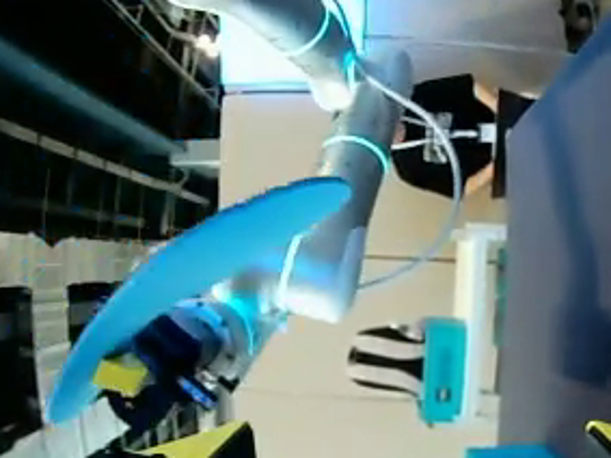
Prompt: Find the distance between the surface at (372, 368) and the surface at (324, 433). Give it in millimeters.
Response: About 867 mm, straight-line.

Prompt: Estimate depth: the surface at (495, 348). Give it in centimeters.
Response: About 172 cm.

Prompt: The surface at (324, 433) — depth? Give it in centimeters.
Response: 241 cm or so.

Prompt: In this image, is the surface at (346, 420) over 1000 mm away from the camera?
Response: Yes.

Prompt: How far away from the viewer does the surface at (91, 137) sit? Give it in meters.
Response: Close to 5.32 m.

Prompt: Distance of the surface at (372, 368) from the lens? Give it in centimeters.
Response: That's 180 cm.

